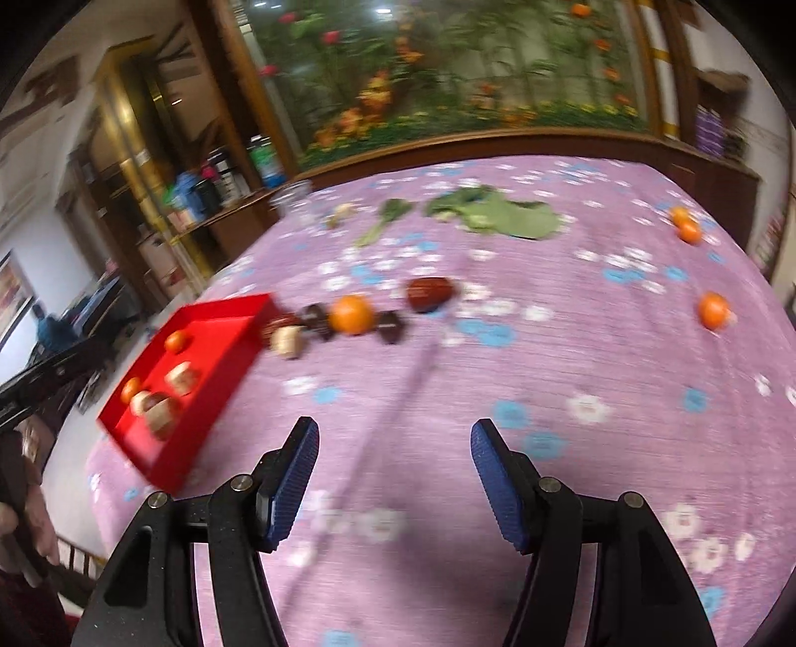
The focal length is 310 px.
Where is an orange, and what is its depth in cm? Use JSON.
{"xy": [352, 315], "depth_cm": 25.5}
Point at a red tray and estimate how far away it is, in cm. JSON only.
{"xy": [225, 329], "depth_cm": 35.8}
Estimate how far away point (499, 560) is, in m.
0.12
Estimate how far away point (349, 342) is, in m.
0.27
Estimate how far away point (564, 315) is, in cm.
21.6
